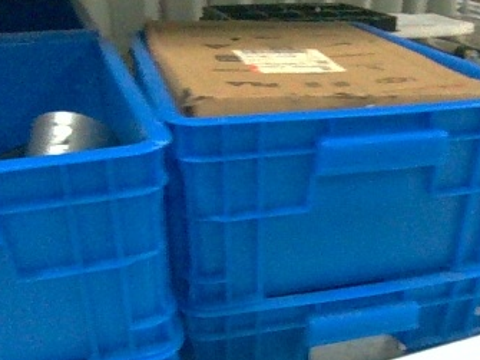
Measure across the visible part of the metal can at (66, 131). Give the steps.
Physical size ≈ 6.9 cm
Opposite edges: (30, 136), (105, 127)
Size in pixels = √((105 − 30)² + (136 − 127)²) = 76 px
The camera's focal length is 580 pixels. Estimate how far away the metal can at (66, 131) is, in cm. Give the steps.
Distance = focal length × physical size / size in pixels = 580 × 6.9 / 76 = 52.7 cm
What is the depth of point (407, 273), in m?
0.52
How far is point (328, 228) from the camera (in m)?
0.47
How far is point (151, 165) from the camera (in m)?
0.35
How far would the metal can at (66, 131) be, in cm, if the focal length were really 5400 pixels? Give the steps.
Distance = focal length × physical size / size in pixels = 5400 × 6.9 / 76 = 490.3 cm
